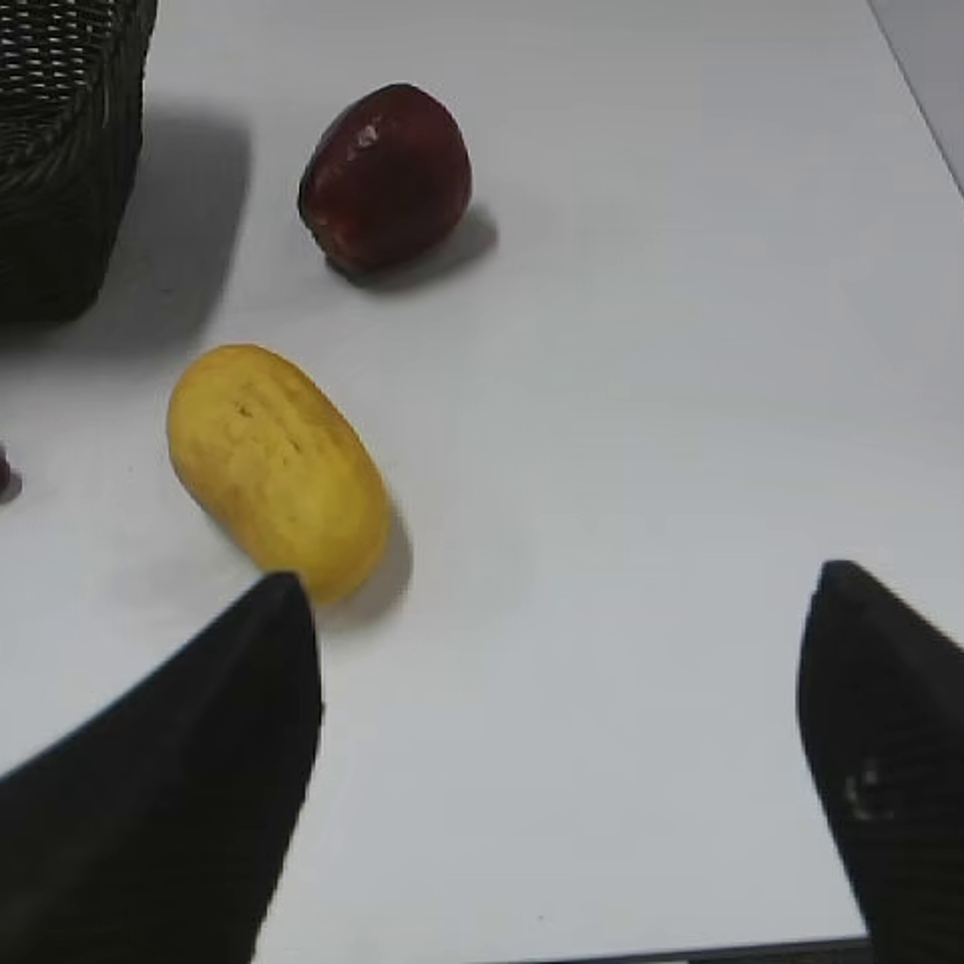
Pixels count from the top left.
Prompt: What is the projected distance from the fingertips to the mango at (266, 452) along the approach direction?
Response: approximately 21.2 centimetres

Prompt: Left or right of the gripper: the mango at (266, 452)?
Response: left

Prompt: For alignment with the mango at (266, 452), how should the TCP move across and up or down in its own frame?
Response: left 10.0 centimetres, then down 7.0 centimetres

